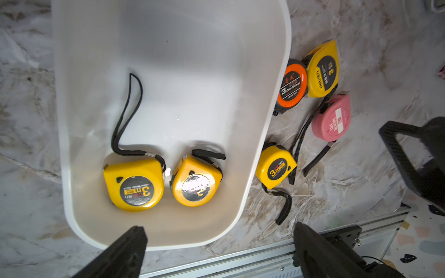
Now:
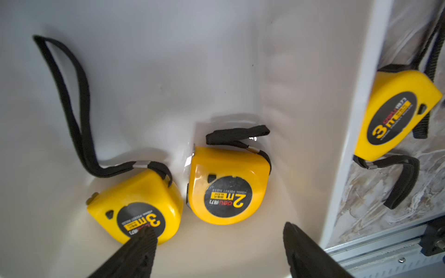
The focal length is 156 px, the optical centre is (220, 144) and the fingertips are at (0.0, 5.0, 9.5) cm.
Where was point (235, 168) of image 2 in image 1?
[205, 172]
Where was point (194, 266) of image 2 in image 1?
[162, 229]
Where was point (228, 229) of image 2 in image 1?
[189, 209]
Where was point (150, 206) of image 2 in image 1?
[148, 181]
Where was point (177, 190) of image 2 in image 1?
[163, 178]
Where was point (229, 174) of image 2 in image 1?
[201, 174]
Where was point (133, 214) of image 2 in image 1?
[134, 183]
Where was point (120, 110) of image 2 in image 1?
[150, 120]
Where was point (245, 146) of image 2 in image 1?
[211, 162]
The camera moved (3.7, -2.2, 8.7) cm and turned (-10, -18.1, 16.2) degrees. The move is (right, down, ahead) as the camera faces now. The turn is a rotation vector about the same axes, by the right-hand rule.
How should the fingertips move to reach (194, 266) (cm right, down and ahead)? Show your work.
Match in image 1: (162, 229)
Lens distortion: small
Without the rotation = (162, 229) rotated by (10, 18.1, -16.2) degrees = (235, 199)
Disparity in y = 199 - 266 = -67 px
Pixels from centre = 199 - 144 = 55 px
Depth = (focal length · move down - pixels from centre · move ahead) / disparity = (156 · (-2.2) - 55 · 8.7) / (-67) = (-343.2 - 478.5) / (-67) = -821.7 / (-67) = 12.3 cm
Right of the camera ≈ -2.0 cm
Down from the camera ≈ 9.0 cm
From the fingertips = (right, down, depth) - fingertips = (-2.0, 9.0, 12.3) - (0.0, 5.0, 9.5) = (-2.0, 4.0, 2.8) cm
Between the fingers? no
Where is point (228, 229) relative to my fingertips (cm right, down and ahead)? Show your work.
Match in image 1: (189, 209)
Lens distortion: small
Without the rotation = (189, 209) rotated by (10, 18.1, -16.2) degrees = (253, 178)
Disparity in y = 178 - 229 = -51 px
Pixels from centre = 178 - 144 = 34 px
Depth = (focal length · move down - pixels from centre · move ahead) / disparity = (156 · (-2.2) - 34 · 8.7) / (-51) = (-343.2 - 295.8) / (-51) = -639 / (-51) = 12.5 cm
Right of the camera ≈ 0.7 cm
Down from the camera ≈ 6.3 cm
From the fingertips = (right, down, depth) - fingertips = (0.7, 6.3, 12.5) - (0.0, 5.0, 9.5) = (0.7, 1.3, 3.0) cm
Between the fingers? no
